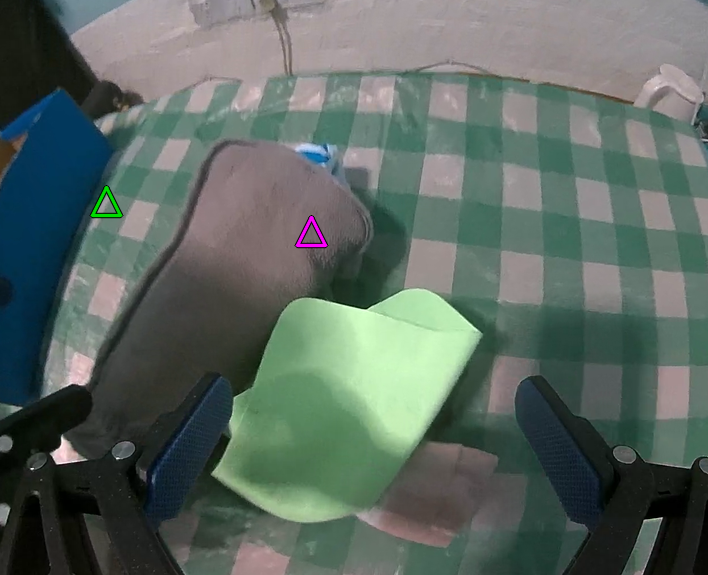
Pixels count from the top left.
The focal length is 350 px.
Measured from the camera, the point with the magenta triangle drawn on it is 17.0 cm away.
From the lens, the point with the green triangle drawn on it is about 26.0 cm away.
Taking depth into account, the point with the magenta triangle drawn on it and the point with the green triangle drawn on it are 23.5 cm apart.
